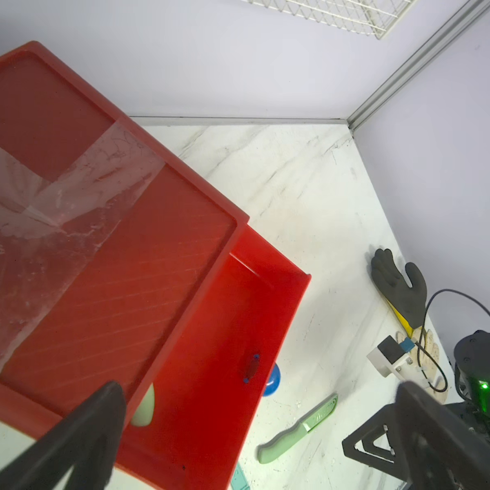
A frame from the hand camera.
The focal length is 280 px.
(1) How much further along its pointing direction must the tool tip go to reach the level of the pale green knife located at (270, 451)?
[a] 252 mm
[b] 168 mm
Solution: b
(2) Given the wrist camera frame, should the end effector be moved up or down to point directly at the pale green knife?
[a] up
[b] down
Solution: b
(3) The pale green knife is on the left or the right of the end effector?
[a] right
[b] left
Solution: a
